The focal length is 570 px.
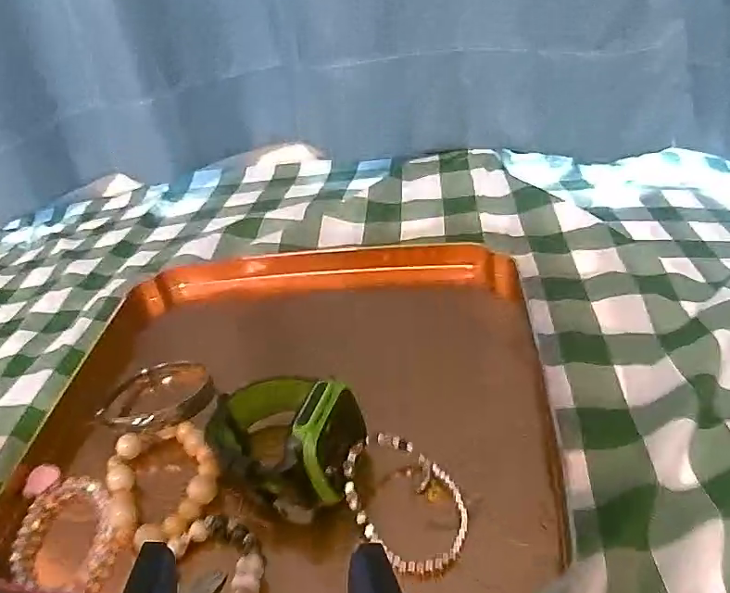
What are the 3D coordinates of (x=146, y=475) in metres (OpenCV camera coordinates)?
(-0.099, 0.081, 0.237)

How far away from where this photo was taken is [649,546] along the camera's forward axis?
0.173 metres

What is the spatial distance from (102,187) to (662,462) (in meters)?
0.630

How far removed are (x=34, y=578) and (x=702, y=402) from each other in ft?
0.999

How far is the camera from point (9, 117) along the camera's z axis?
52.2cm

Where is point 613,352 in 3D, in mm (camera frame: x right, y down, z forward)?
(129, 23, 274)

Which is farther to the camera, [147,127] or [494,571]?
[147,127]

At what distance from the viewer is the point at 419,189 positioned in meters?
0.454

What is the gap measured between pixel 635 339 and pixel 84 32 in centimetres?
54.3

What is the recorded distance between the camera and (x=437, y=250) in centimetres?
35.6

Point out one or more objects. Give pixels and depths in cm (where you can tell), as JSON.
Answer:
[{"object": "black-and-white bead strand", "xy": [238, 585]}, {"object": "metal bangle", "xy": [159, 390]}, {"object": "thin chain bracelet", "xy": [409, 506]}, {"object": "pink tag", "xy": [42, 482], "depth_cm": 23.4}, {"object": "orange tray", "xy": [451, 265], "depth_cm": 35.5}, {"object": "cream bead bracelet", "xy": [173, 473]}]

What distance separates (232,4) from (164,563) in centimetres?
51.7

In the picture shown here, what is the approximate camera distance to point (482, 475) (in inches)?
8.59

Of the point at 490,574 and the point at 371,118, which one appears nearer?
the point at 490,574

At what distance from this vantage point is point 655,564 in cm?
16.7

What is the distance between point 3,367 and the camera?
335 millimetres

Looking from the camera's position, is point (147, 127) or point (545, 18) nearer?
point (545, 18)

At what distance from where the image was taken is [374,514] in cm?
20.7
